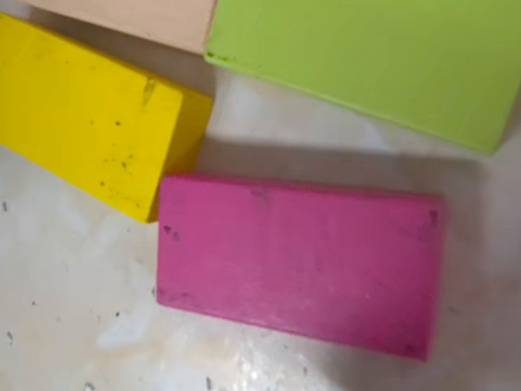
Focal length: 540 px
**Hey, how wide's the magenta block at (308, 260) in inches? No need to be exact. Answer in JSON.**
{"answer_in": 1}

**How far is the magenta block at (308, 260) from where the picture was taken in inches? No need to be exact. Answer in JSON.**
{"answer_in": 4}

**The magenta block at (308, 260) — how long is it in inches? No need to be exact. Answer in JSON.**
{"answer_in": 2}

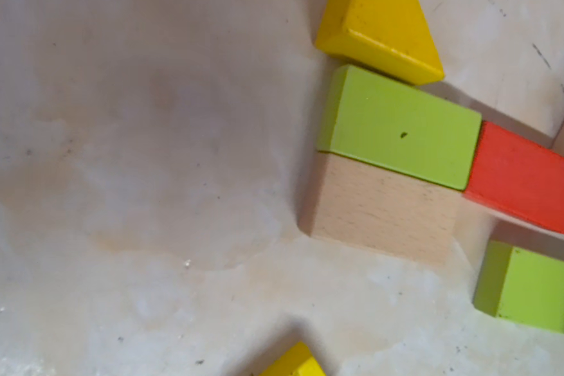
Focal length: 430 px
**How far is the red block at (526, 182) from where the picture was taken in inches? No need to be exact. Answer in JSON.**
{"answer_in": 7}

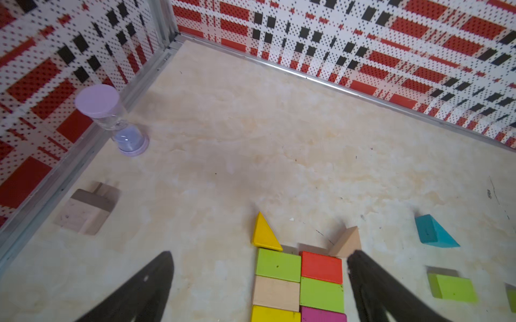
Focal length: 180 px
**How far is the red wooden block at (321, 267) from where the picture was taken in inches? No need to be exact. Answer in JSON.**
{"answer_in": 10}

